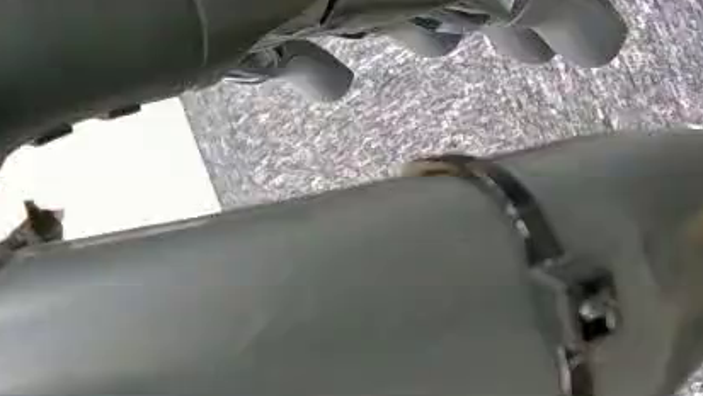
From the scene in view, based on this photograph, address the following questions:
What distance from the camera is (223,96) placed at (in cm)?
110.9

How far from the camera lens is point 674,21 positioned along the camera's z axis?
0.587 meters

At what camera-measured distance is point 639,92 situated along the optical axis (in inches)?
24.40

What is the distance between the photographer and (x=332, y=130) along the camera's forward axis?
932 mm

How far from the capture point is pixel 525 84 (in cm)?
71.0

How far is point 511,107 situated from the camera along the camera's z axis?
725mm

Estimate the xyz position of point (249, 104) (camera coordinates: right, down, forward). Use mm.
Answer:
(-139, -130, 1066)

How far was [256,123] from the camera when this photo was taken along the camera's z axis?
1.058 m

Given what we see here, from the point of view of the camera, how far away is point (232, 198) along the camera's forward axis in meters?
1.131

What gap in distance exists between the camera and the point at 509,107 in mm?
727

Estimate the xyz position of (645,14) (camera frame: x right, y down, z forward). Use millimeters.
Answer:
(247, -154, 605)
